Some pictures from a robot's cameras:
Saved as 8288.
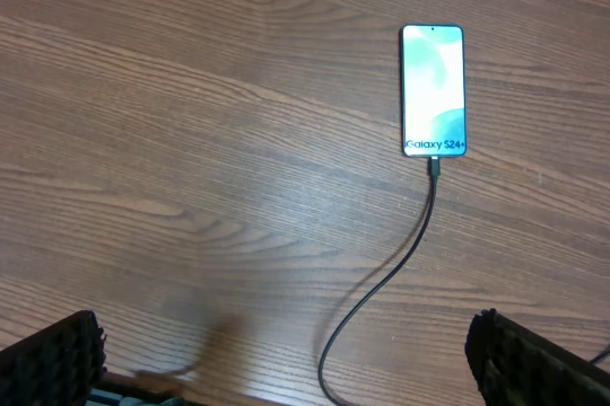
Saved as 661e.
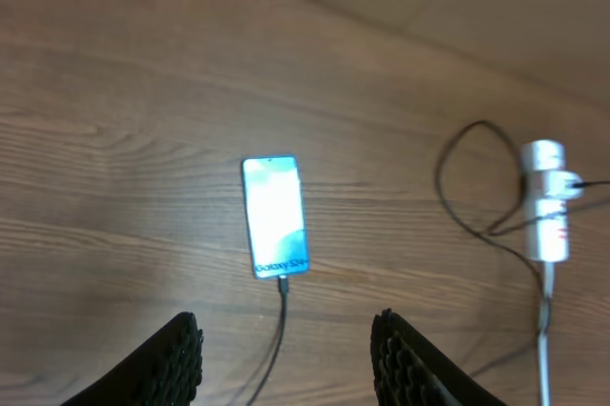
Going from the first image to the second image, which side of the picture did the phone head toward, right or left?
Left.

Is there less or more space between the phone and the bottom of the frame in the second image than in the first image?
Less.

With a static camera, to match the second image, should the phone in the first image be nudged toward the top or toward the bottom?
Toward the bottom.

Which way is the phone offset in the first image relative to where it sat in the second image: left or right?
Right.

